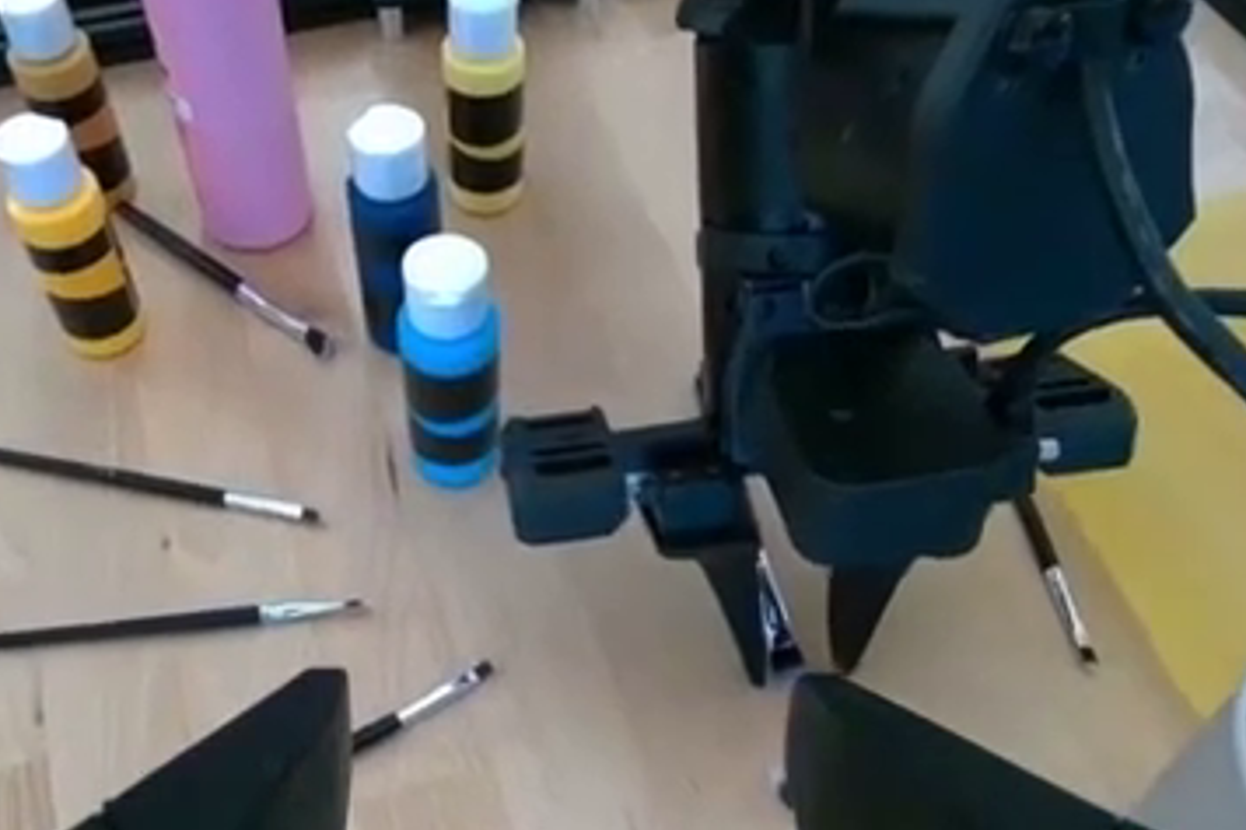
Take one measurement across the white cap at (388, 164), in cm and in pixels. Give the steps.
Actual size ≈ 3.4 cm
Edges: (383, 102), (392, 200)
Size in the image = √((392 − 383)² + (200 − 102)²) = 98 px
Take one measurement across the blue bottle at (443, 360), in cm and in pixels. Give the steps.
Actual size ≈ 3.2 cm
Edges: (404, 360), (498, 360)
Size in the image = 498 − 404 = 94 px
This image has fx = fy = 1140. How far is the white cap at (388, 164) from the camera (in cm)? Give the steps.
Distance from the camera = focal length × actual size / size in the image = 1140 × 3.4 / 98 = 39.6 cm
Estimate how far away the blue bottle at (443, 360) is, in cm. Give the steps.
Distance from the camera = focal length × actual size / size in the image = 1140 × 3.2 / 94 = 38.8 cm
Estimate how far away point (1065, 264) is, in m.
0.232
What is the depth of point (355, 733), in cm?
37.6
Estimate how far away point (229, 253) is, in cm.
50.3
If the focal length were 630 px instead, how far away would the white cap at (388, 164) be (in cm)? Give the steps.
Distance from the camera = focal length × actual size / size in the image = 630 × 3.4 / 98 = 21.9 cm
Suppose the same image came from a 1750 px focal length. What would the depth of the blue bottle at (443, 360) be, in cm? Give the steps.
Distance from the camera = focal length × actual size / size in the image = 1750 × 3.2 / 94 = 59.6 cm
